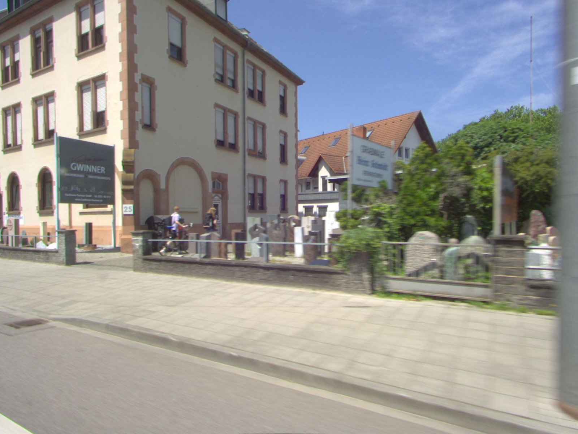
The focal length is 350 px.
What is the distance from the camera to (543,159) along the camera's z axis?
12500 millimetres

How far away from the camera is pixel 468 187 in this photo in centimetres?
847

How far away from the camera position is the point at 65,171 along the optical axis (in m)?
12.2

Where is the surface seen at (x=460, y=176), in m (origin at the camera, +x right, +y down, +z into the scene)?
(3.95, -0.90, 8.31)

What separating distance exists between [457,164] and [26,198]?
20.1 m

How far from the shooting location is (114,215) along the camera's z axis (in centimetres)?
1403

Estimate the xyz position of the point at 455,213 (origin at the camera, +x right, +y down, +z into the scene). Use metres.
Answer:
(4.68, -0.10, 10.10)

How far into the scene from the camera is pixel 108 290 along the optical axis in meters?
7.16

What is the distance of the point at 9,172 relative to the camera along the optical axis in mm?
18937

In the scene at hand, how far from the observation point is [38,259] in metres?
11.9

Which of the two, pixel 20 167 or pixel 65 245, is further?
pixel 20 167

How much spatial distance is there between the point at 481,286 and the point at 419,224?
6.56ft

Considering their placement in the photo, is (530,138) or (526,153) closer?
(526,153)

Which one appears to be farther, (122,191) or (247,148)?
(247,148)

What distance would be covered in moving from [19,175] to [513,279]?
22.1 meters

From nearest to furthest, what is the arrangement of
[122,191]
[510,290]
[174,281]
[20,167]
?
[510,290], [174,281], [122,191], [20,167]

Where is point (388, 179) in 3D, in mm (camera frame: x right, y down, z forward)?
(2420, -878, 8688)

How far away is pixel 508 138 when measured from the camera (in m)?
14.1

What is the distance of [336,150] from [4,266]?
3409 cm

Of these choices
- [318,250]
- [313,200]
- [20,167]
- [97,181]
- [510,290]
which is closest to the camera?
[510,290]

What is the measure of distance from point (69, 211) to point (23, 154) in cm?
509

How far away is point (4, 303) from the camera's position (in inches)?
259

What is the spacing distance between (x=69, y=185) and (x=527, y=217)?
16.7 m
